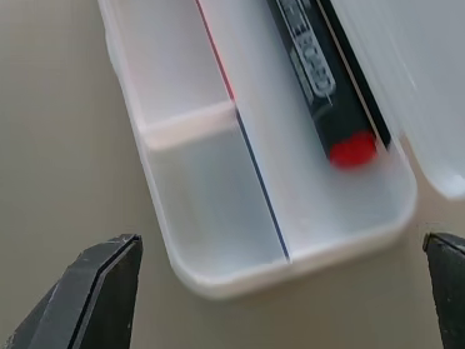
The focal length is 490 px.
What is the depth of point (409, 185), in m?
0.167
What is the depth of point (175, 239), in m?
0.176
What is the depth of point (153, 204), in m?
0.180
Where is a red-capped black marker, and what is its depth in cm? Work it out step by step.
Location: (334, 104)
Edges: (288, 49), (331, 33)
Apparent size = sqrt((331 - 288)^2 + (49 - 33)^2) = 46 px
Real size: about 1.7 cm
Distance = focal length * real size / apparent size = 490 * 1.7 / 46 = 18.1 cm
